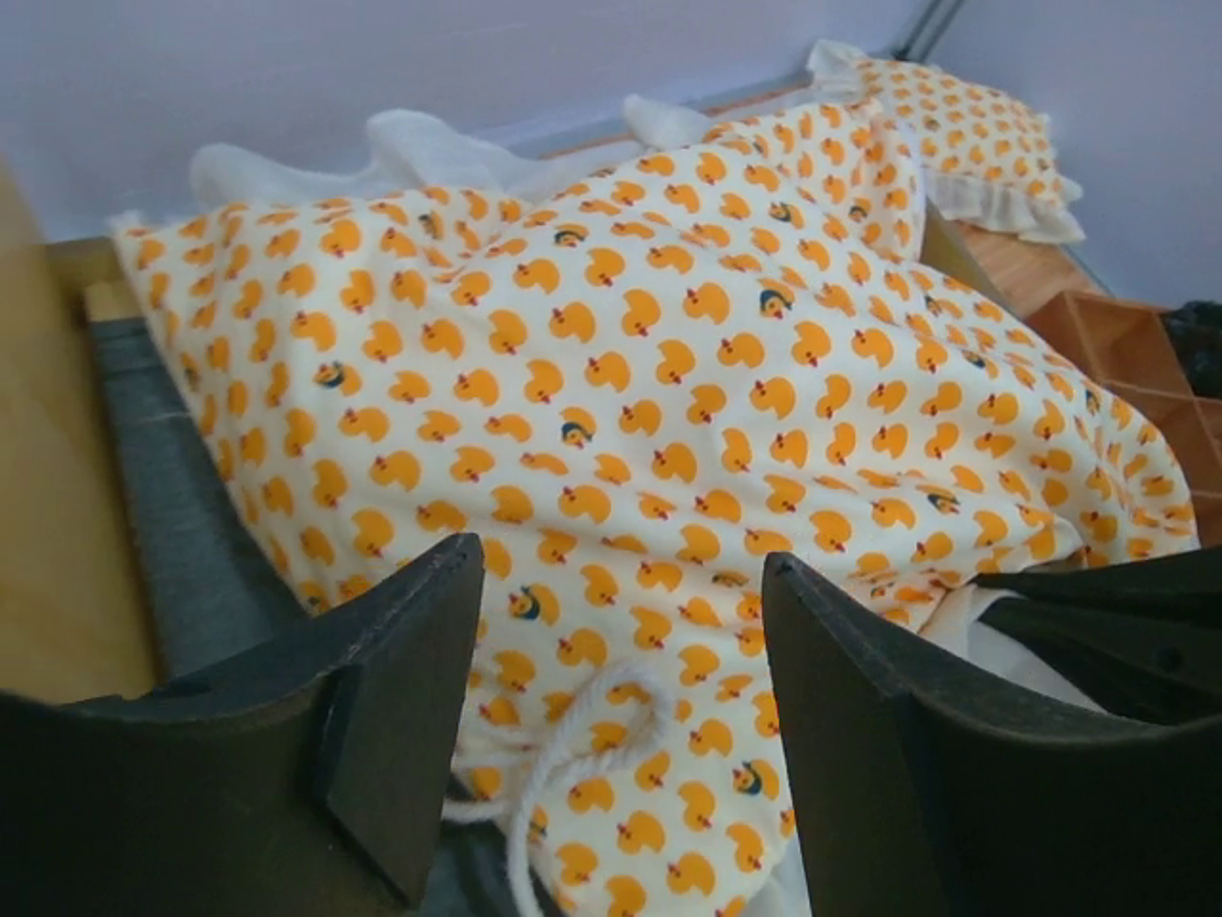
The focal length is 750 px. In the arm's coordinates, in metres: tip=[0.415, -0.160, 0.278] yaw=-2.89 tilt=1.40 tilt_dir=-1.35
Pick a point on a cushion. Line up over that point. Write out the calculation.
Cushion: pixel (650, 344)
Where the gripper would land: (546, 694)
Gap right in the picture: about 0.022 m
Gap up in the picture: about 0.113 m
Picture right, in the arm's axes = (cos(yaw), sin(yaw)) = (cos(-2.89), sin(-2.89)) = (-0.969, -0.249)
Picture up, in the arm's axes = (-sin(yaw), cos(yaw)) = (0.249, -0.969)
Move = gap right * picture right + gap up * picture up = 0.022 * (-0.969, -0.249) + 0.113 * (0.249, -0.969) = (0.007, -0.115) m
Target = tip + move = (0.415, -0.160) + (0.007, -0.115) = (0.422, -0.275) m
Length of the move = sqrt(0.007^2 + (-0.115)^2) = 0.115 m
Already lined up (within 0.02 m)? 0.115 >= 0.02, so no
